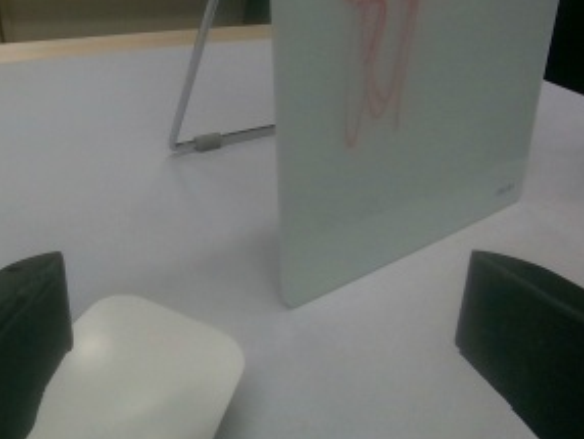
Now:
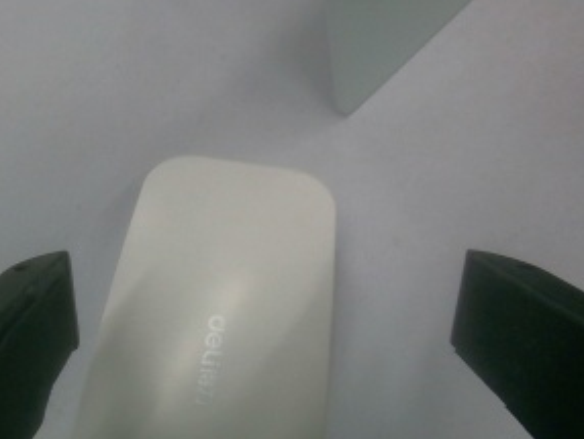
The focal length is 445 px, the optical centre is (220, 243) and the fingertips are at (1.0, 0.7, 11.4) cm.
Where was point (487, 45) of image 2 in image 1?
[425, 287]
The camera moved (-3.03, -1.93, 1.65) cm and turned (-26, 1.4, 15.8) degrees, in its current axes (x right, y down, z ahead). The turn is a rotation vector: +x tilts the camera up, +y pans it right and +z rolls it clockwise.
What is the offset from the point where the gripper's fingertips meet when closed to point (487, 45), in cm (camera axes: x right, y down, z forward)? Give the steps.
Same point in image 1: (425, 287)
Lens distortion: small
Corrected for the turn = (425, 287) rotated by (26, -1.4, -15.8) degrees = (405, 18)
Parallax in x = 405 - 487 = -82 px
Pixels from centre = 405 - 220 = 185 px
Depth = (focal length * move right - pixels from centre * move ahead) / parallax = (445 * (-3.03) - 185 * 1.65) / (-82) = (-1348.35 - 305.25) / (-82) = -1653.6 / (-82) = 20.2 cm
Right of the camera = (x - centre x) * depth / focal length = (487 - 220) * 20.2 / 445 = 12.1 cm
Down from the camera = (y - centre y) * depth / focal length = (45 - 243) * 20.2 / 445 = -9.0 cm
Offset = (right, down, depth) - fingertips = (12.1, -9.0, 20.2) - (1.0, 0.7, 11.4) = (11.1, -9.7, 8.8) cm
Between the fingers? no
